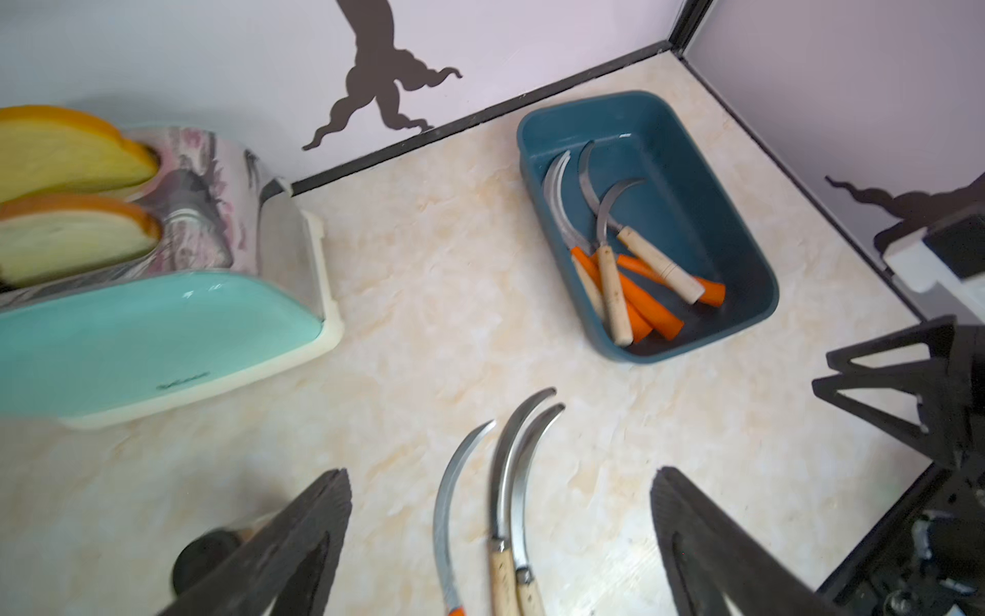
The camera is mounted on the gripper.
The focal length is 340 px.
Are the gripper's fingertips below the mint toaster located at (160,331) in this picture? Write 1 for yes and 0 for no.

1

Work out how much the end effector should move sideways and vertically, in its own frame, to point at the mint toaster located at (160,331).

9.5 inches left / 1.8 inches down

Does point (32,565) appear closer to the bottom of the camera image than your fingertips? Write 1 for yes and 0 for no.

1

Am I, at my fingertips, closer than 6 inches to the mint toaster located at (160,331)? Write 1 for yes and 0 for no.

0

